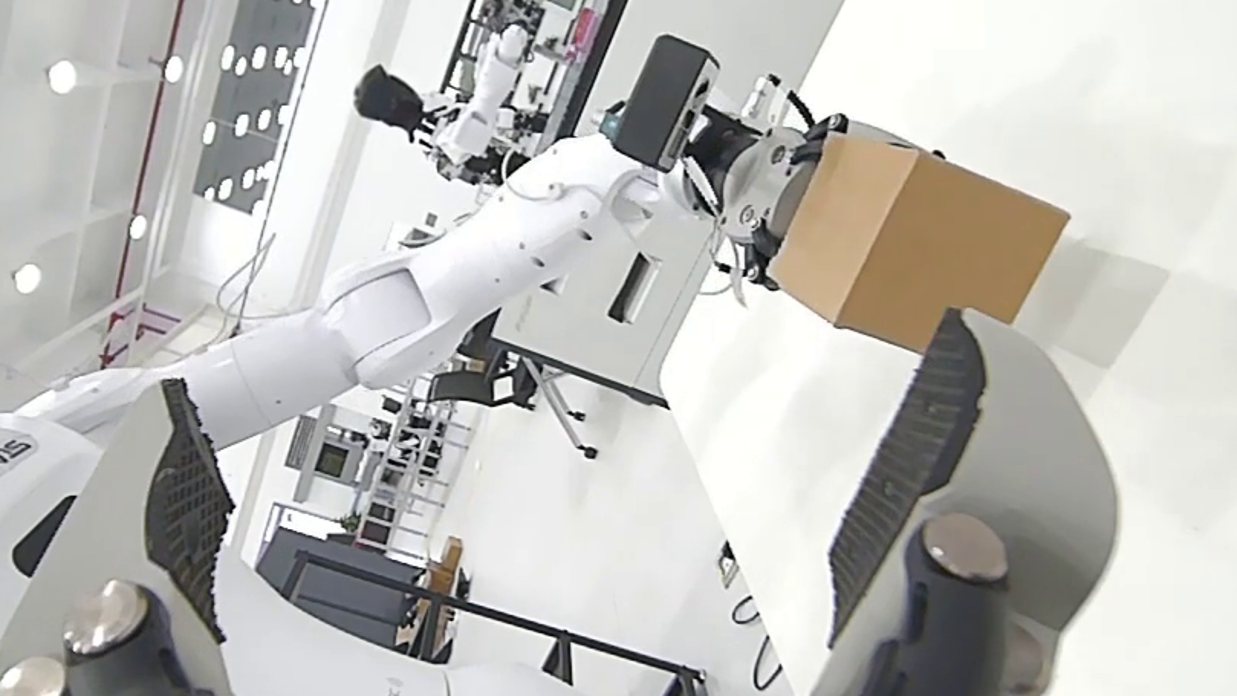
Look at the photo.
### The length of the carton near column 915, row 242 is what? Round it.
The length of the carton near column 915, row 242 is about 12 cm.

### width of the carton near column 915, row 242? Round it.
The breadth of the carton near column 915, row 242 is about 8 cm.

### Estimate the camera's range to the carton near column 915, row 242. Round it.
From the lens, the carton near column 915, row 242 is about 31 cm away.

